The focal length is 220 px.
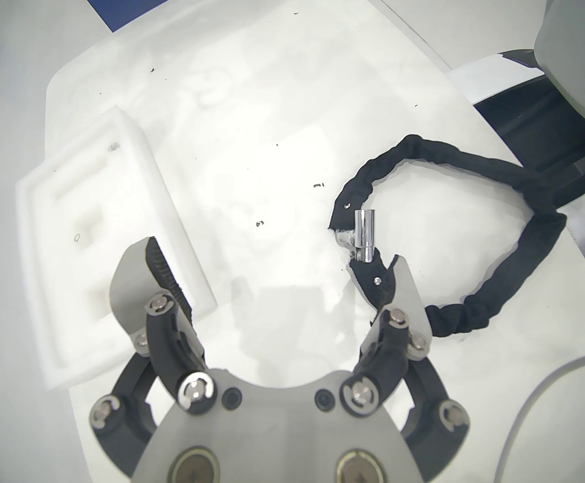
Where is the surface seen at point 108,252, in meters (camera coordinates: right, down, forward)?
(-0.198, 0.008, 0.245)

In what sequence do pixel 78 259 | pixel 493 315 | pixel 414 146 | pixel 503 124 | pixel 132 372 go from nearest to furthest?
1. pixel 132 372
2. pixel 493 315
3. pixel 414 146
4. pixel 78 259
5. pixel 503 124

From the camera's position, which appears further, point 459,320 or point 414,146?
point 414,146

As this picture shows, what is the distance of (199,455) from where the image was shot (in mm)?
47

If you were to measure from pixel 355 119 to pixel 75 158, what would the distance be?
1.250ft

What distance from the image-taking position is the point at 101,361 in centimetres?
20.9

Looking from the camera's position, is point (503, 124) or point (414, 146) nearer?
point (414, 146)

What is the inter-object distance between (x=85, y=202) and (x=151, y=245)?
0.252m

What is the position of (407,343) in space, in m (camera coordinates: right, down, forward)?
(0.046, 0.035, 0.077)

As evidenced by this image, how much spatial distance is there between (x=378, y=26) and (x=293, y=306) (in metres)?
0.402

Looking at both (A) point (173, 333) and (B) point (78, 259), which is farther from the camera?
(B) point (78, 259)

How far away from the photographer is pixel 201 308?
0.713ft

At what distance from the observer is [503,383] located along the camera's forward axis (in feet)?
0.576

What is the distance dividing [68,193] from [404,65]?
0.477m

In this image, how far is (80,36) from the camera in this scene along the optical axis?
467 mm

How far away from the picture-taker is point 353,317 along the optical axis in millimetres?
213

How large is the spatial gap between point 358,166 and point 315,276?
0.444 feet

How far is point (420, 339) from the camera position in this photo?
0.263 feet

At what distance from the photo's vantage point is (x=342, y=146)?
0.258 m

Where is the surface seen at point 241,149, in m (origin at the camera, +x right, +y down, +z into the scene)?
(-0.050, -0.124, 0.282)

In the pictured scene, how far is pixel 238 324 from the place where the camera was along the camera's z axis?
232mm

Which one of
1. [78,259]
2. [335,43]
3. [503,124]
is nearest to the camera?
[78,259]

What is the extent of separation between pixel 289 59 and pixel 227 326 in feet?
1.207
